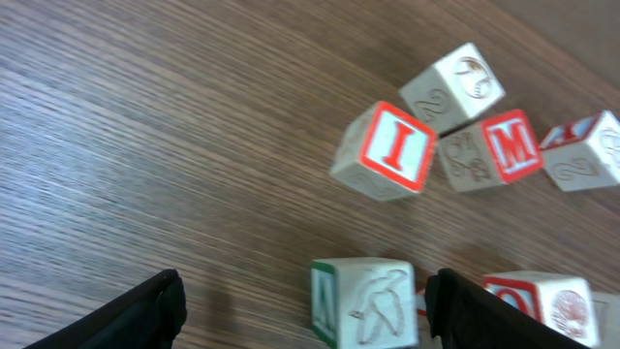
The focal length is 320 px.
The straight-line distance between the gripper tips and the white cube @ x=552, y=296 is 11 cm.
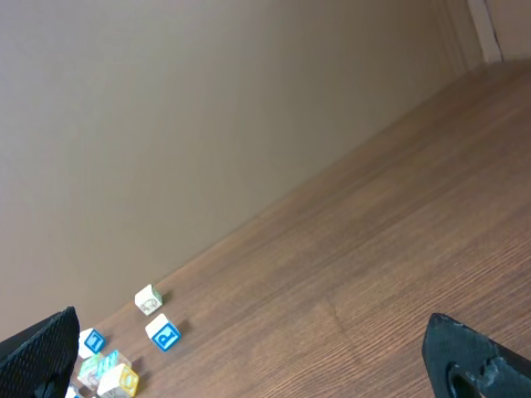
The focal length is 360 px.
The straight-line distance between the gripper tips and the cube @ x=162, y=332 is 40 cm.
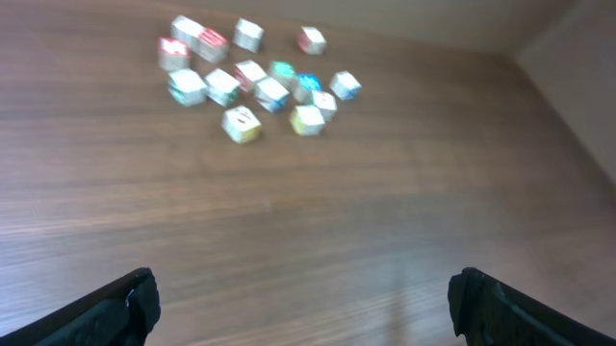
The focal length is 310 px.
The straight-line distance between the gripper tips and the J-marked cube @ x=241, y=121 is 32 cm.
